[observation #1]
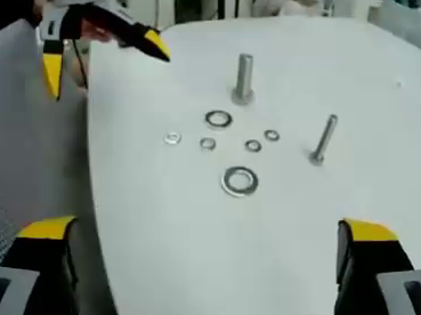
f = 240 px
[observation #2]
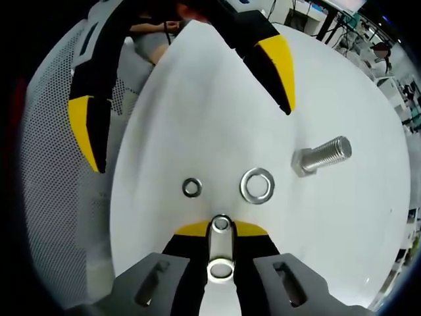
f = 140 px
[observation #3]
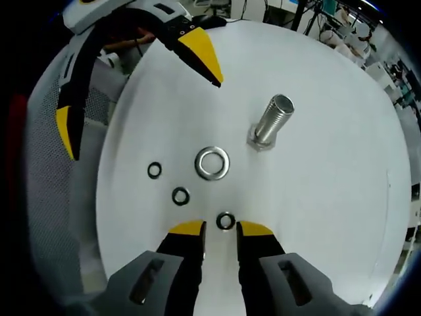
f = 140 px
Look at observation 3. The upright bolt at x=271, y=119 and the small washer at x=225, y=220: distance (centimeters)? 10.0
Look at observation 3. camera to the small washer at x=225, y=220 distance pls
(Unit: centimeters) 12.8
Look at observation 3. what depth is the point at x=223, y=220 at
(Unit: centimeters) 12.8
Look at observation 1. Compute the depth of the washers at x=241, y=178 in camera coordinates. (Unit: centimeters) 23.7
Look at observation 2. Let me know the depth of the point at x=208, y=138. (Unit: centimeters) 14.0
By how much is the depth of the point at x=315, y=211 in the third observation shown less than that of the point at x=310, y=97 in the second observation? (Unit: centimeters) 2.7
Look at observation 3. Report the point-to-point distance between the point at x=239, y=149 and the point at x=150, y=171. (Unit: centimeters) 10.0
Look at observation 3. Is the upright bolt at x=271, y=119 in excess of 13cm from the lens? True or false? false
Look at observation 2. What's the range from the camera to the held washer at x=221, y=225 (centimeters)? 12.0
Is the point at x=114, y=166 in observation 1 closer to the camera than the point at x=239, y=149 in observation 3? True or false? false
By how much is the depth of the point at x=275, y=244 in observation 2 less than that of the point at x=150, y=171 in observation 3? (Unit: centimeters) 2.4
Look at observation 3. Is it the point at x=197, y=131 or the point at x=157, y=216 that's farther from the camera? point at x=197, y=131
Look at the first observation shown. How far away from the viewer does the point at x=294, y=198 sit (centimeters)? 22.2
